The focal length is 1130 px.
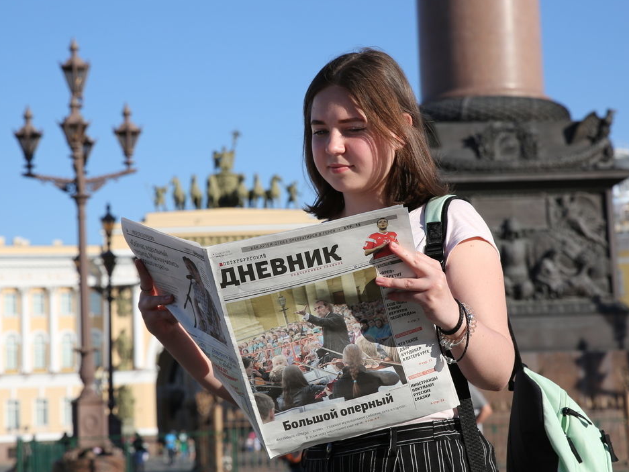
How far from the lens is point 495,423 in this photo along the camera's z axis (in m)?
12.2

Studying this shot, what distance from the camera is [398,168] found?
2.37 meters

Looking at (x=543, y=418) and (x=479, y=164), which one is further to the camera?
(x=479, y=164)

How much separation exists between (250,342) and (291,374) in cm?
10

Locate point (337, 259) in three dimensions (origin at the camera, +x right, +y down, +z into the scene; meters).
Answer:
(0.04, 0.04, 2.10)

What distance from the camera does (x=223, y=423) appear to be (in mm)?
18586

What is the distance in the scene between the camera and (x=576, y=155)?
1327 cm

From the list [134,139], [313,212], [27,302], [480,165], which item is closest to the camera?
[313,212]

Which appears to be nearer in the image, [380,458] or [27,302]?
[380,458]

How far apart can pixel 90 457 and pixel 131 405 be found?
48.9 metres

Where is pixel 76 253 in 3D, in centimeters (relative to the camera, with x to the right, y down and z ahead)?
(-1445, 106, 6829)

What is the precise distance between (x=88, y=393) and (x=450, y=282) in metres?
15.3

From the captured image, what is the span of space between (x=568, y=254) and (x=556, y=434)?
11.3 meters

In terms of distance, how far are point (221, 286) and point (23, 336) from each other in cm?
6654

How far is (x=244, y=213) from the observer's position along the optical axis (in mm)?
59804

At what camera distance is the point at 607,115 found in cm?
1342

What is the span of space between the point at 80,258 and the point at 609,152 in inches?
326

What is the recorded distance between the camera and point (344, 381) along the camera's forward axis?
214cm

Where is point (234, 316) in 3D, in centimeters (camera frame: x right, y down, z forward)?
(-15, 15, 215)

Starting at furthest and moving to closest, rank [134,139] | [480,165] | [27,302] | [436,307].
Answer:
[27,302]
[134,139]
[480,165]
[436,307]

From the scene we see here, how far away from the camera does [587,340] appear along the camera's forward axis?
1284 cm

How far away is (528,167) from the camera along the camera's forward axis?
42.9 feet

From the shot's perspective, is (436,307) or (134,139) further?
(134,139)
